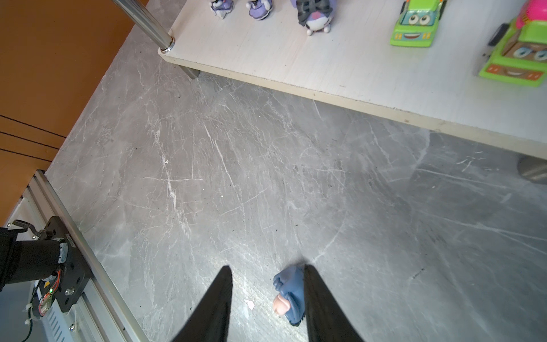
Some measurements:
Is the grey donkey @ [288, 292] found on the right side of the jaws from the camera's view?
yep
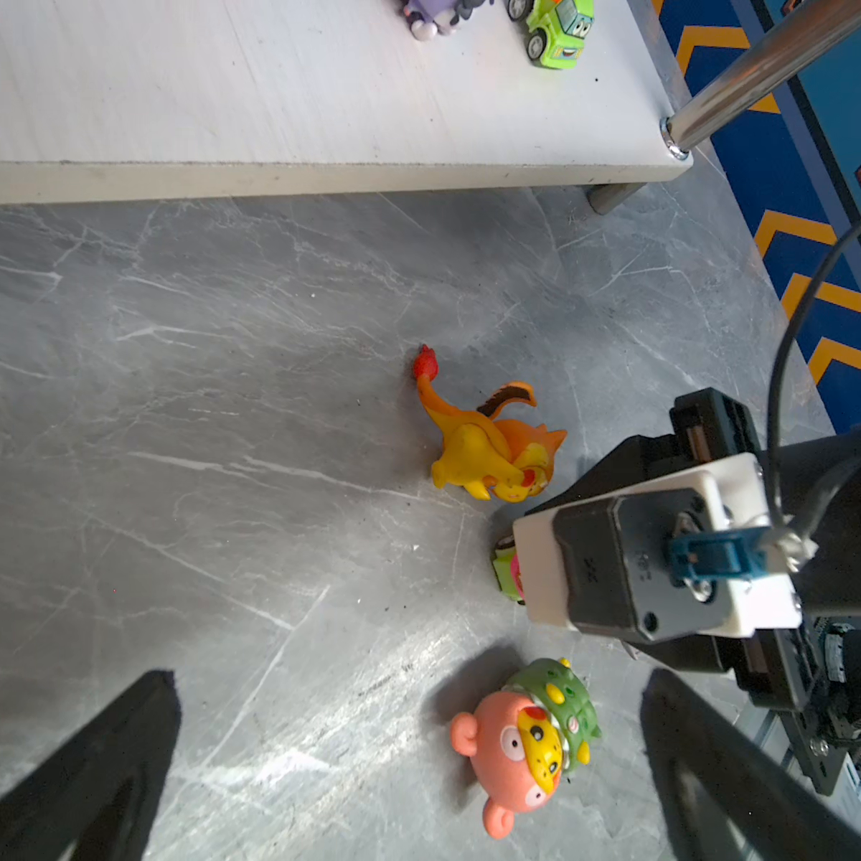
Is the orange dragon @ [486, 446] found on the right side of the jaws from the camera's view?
yep
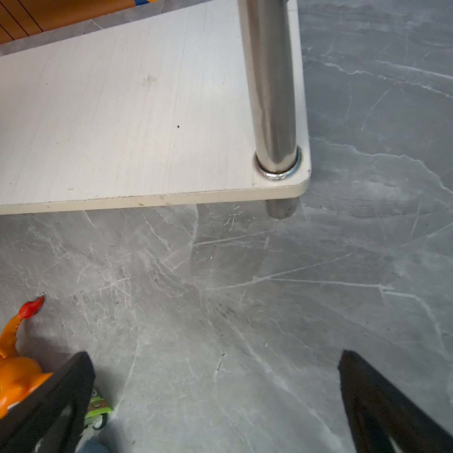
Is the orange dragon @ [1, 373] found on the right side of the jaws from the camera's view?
nope
